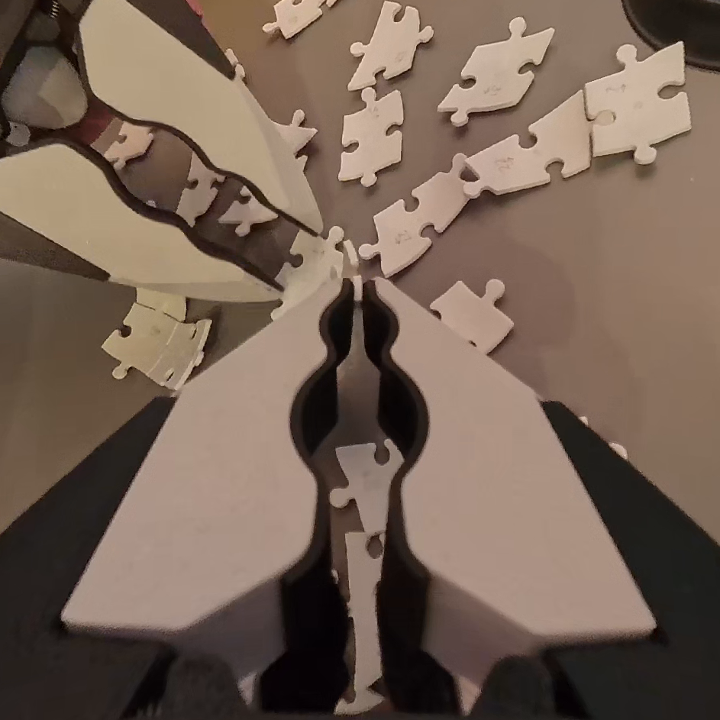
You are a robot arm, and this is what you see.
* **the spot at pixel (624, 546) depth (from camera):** 0.073 metres
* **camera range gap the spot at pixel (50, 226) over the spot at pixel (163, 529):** 0.102 metres
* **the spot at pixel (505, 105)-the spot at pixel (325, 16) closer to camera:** the spot at pixel (505, 105)
